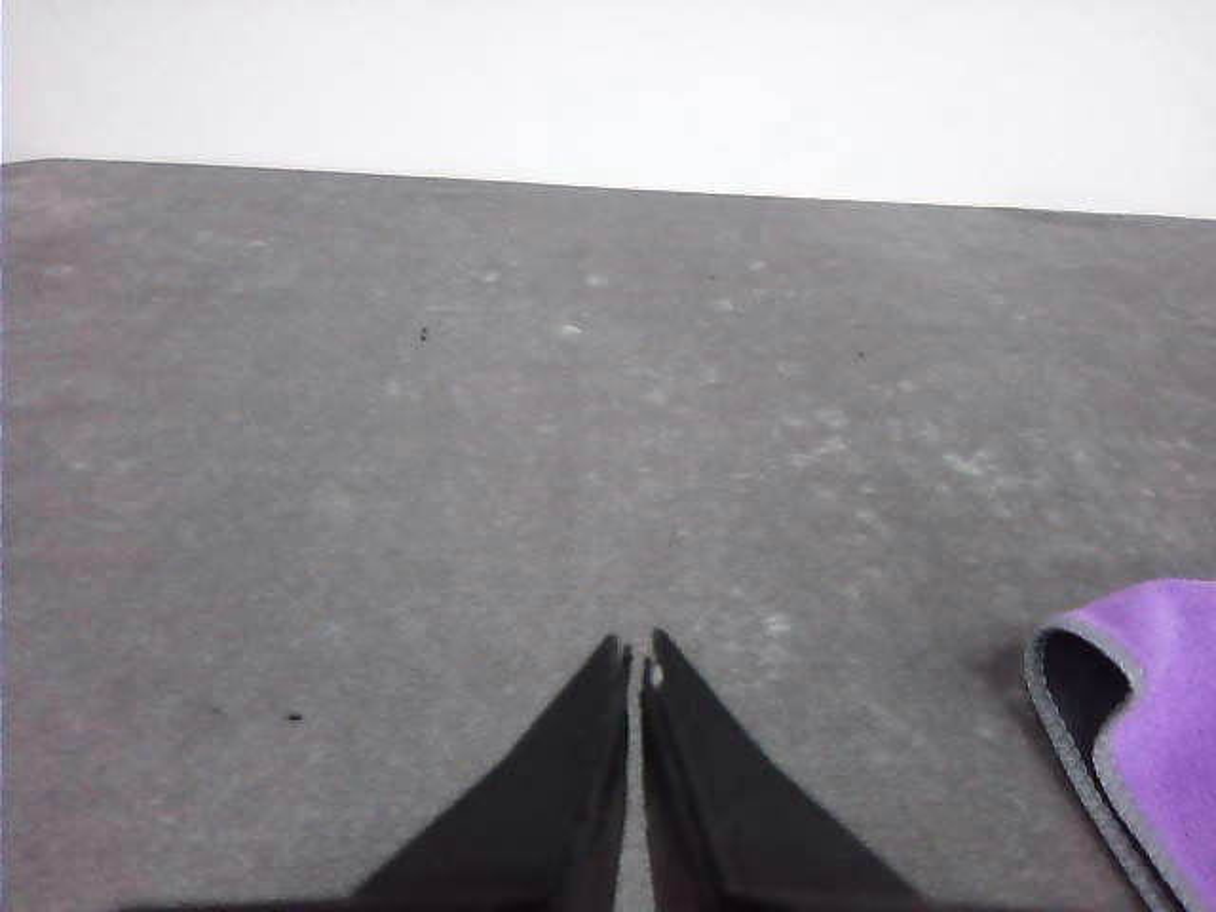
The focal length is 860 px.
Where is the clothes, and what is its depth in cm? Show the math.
Position in the image: (1140, 732)
Opposite edges: (1120, 591), (1120, 865)
Size in pixels = 865 - 591 = 274 px
Physical size ~ 7.8 cm
Distance = focal length * physical size / size in pixels = 860 * 7.8 / 274 = 24.5 cm
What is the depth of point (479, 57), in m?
0.637
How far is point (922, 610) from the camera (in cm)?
30.7
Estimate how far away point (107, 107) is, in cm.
64.3
